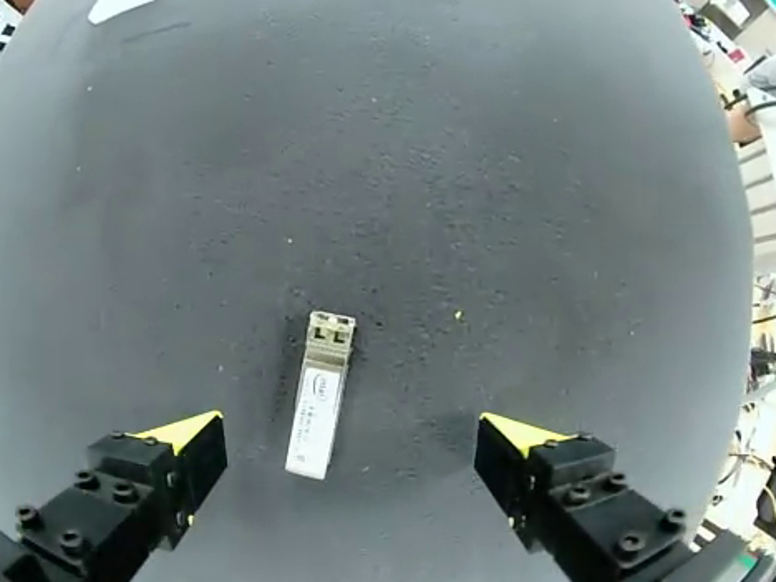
Q: I want to know how far the small silver metal optical module is from the camera. Roughly is fine.
A: About 0.10 m.
